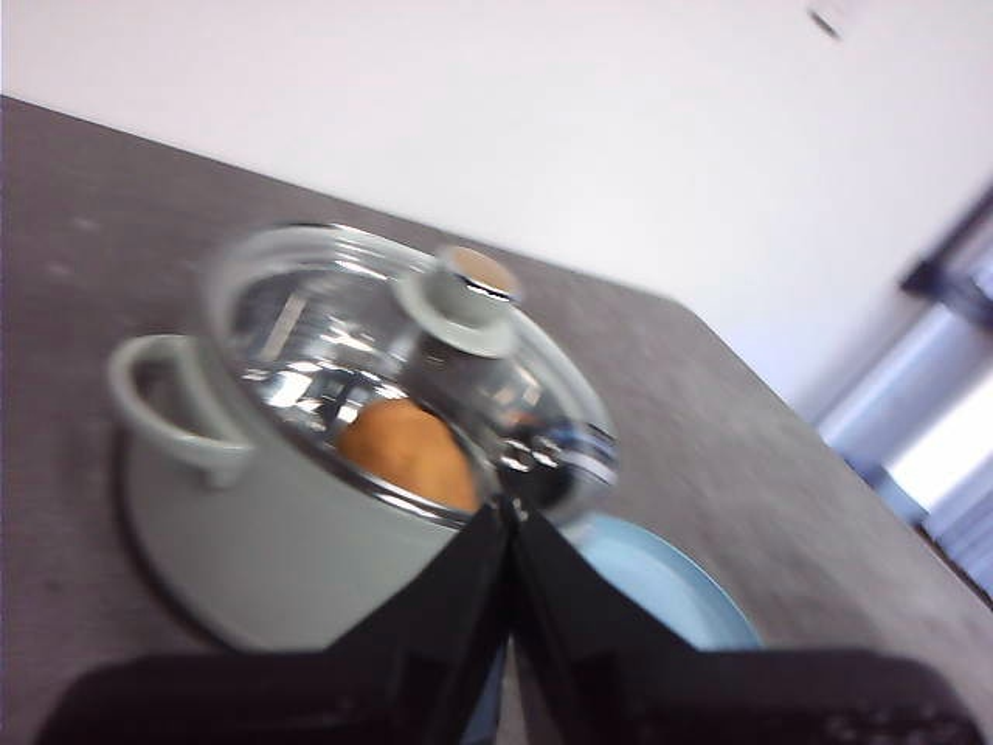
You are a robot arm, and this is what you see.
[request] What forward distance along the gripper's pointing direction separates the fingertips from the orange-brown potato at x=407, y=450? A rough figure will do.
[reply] About 208 millimeters
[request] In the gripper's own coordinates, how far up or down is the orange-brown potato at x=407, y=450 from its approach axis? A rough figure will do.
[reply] Down 91 millimeters
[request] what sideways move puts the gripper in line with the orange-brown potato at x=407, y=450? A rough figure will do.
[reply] Left 51 millimeters
